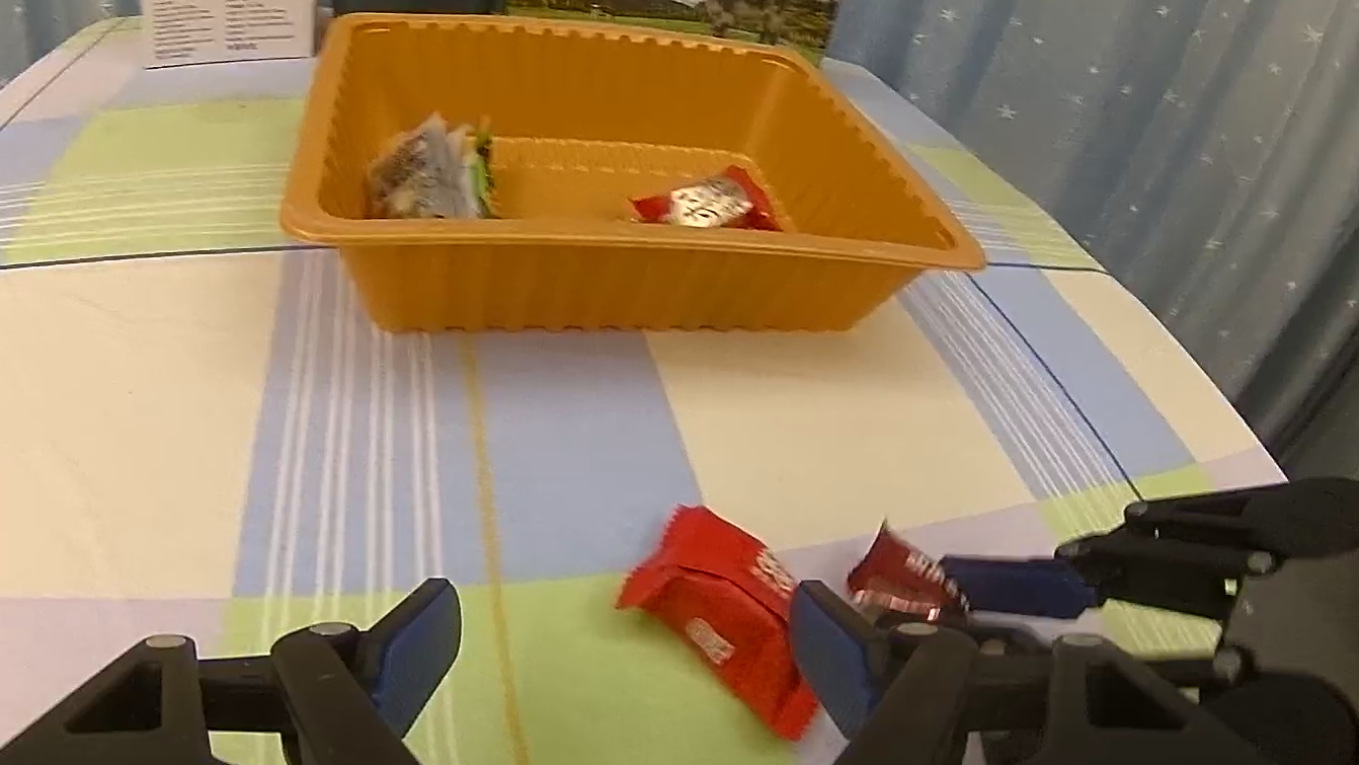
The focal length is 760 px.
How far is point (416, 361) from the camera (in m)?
0.273
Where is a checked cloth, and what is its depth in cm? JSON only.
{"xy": [142, 428], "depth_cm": 22.2}
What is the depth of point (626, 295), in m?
0.286
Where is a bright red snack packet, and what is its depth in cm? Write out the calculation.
Position in the image: (722, 615)
Edges: (706, 662), (783, 567)
Span in the image = sqrt((783 - 706)^2 + (662 - 567)^2) = 122 px
Physical span: about 3.4 cm
Depth = focal length * physical span / span in the image = 760 * 3.4 / 122 = 21.2 cm
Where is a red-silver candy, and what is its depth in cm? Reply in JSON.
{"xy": [702, 202], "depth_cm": 34.0}
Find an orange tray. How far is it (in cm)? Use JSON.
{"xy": [628, 291], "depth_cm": 28.2}
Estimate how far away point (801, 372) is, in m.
0.315
